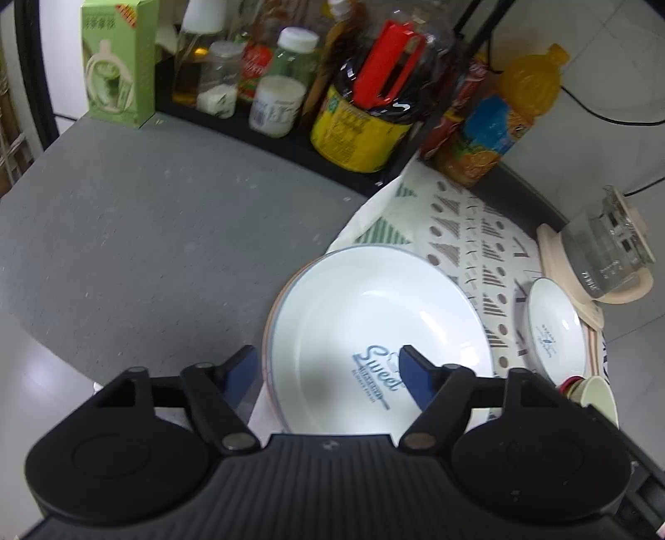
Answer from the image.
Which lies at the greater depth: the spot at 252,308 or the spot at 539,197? The spot at 539,197
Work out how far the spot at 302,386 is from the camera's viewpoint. 22.1 cm
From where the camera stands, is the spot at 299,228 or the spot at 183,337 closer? The spot at 183,337
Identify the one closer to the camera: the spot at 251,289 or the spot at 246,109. The spot at 251,289
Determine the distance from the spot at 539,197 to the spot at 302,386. 54.1 cm
